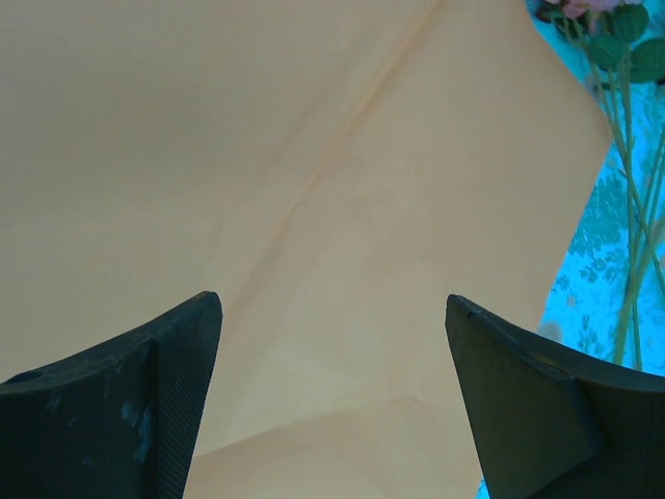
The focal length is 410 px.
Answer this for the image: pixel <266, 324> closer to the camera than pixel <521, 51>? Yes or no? Yes.
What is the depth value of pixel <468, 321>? 12.1 cm.
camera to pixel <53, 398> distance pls 6.2 cm.
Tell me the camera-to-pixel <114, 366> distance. 8.1 cm.
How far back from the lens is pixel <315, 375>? 31.5 cm.
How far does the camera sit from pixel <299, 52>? 32.6 cm.
